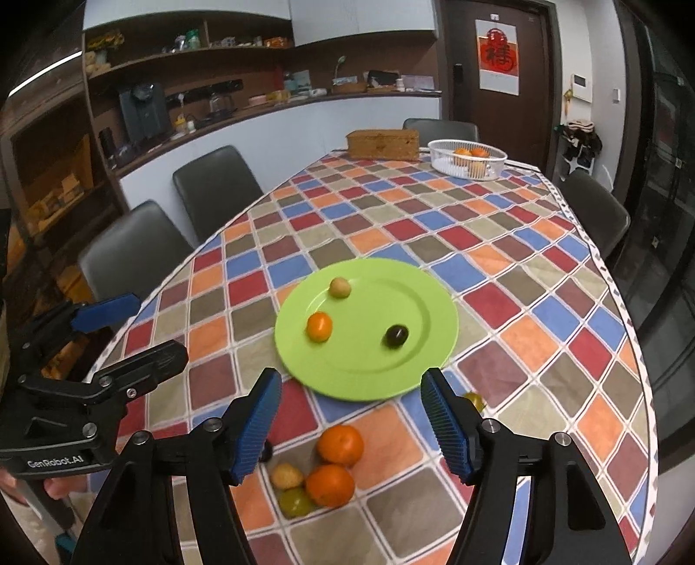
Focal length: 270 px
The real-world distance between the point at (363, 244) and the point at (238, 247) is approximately twenty-six centimetres.
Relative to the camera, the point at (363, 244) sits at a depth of forty-seven centimetres.
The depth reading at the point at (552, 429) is twenty centimetres.
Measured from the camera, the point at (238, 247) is fifty-two centimetres away.
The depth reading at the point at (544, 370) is twenty-five centimetres.
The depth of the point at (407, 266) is thirty-eight centimetres.
